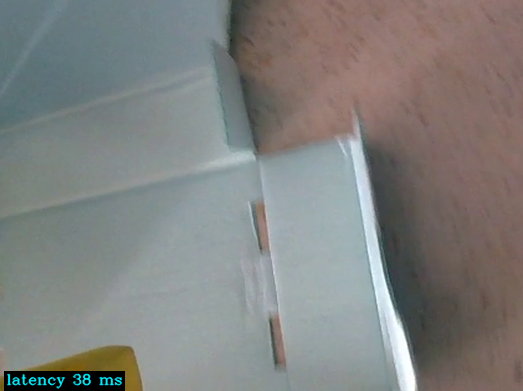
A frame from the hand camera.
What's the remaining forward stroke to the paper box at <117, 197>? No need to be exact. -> 13 centimetres
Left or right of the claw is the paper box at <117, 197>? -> left
